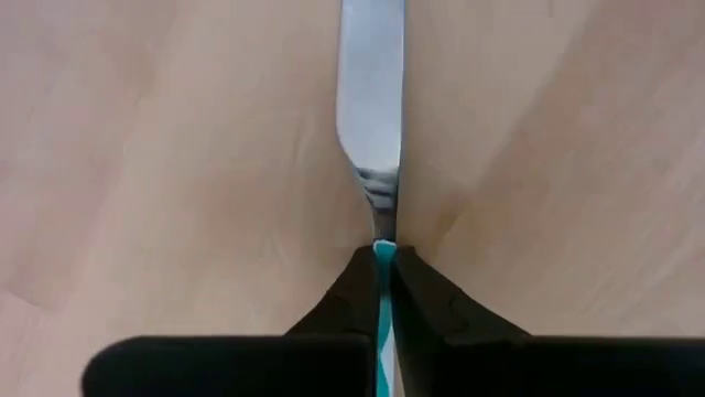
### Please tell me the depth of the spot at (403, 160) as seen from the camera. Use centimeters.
9.7 centimeters

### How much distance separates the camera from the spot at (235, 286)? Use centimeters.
10.3 centimeters

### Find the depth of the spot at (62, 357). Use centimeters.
10.7 centimeters

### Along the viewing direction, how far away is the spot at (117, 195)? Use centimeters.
9.8 centimeters

